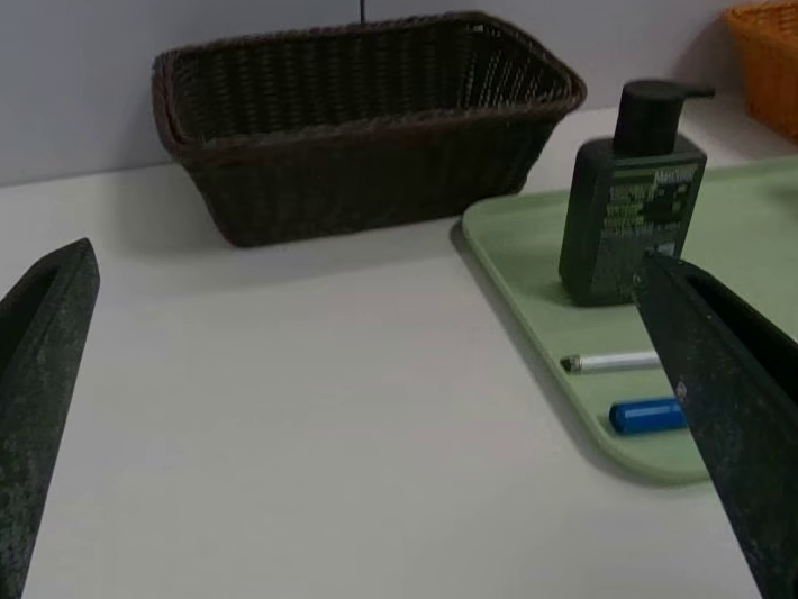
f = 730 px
From one end to the other, the dark brown basket at (351, 128) is roughly 28 centimetres.
The dark pump bottle appears at a camera distance of 39 centimetres.
The camera sees the dark brown basket at (351, 128) at a depth of 46 centimetres.
